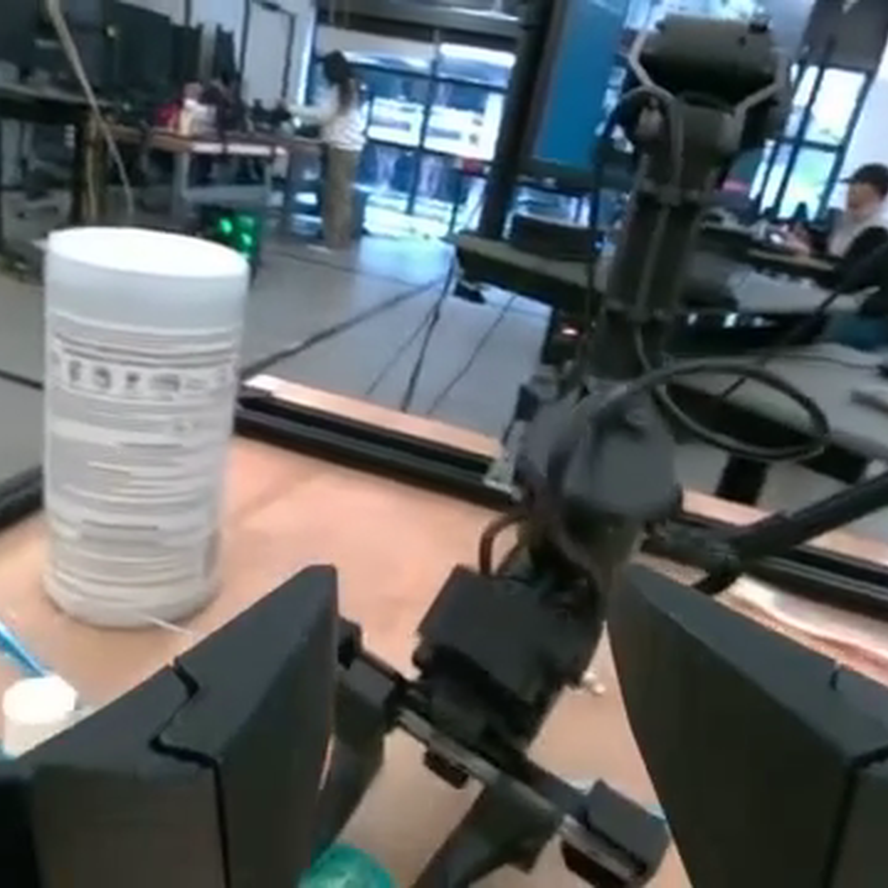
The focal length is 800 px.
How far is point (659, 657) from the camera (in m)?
0.089
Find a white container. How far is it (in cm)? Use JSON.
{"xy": [146, 287], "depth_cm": 39.0}
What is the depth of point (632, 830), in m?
0.289
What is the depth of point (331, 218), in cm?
554.9
